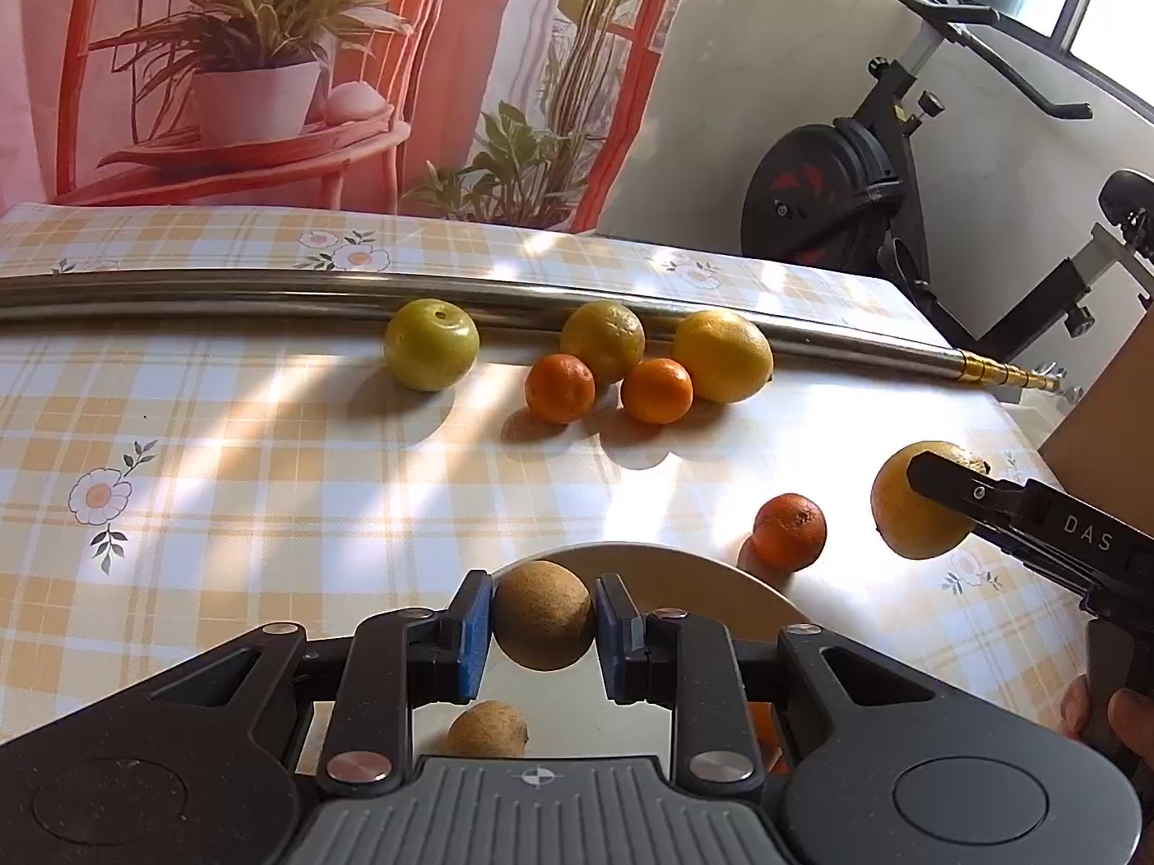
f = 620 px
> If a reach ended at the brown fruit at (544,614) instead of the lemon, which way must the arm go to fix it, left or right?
right
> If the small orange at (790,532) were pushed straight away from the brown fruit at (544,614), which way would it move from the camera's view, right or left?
right
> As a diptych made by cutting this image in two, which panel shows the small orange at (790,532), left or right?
right
